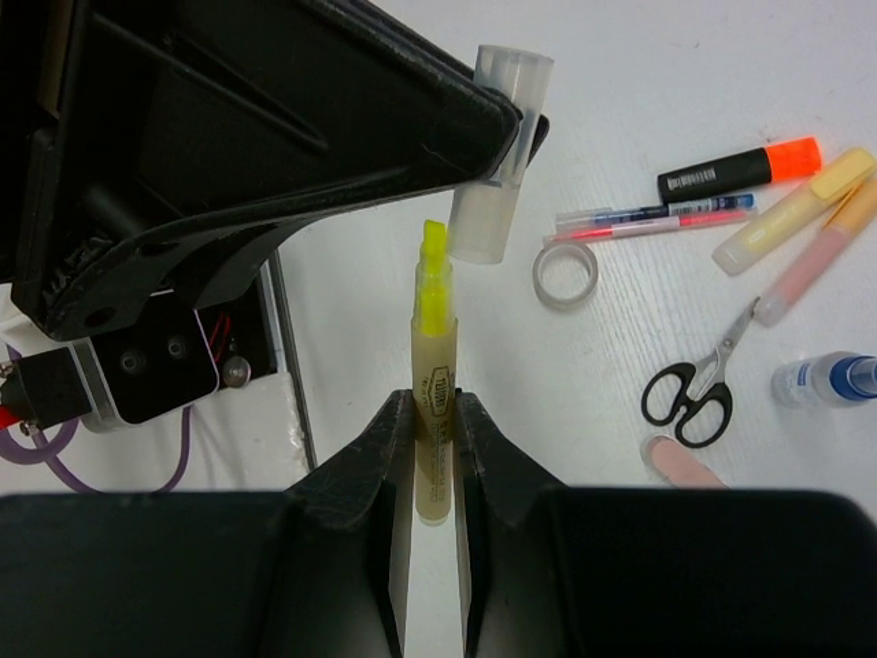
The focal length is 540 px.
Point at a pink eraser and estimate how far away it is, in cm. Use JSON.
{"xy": [665, 455], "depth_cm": 35.2}
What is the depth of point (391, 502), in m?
0.078
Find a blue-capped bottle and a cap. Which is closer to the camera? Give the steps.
Blue-capped bottle: pixel (836, 380), depth ≈ 28.2 cm
Cap: pixel (796, 158), depth ≈ 37.5 cm
Depths: 28.2 < 37.5
Answer: blue-capped bottle
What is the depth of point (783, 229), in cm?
37.5
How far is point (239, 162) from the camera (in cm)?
10.9
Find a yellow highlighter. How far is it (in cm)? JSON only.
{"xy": [433, 322], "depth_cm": 11.9}
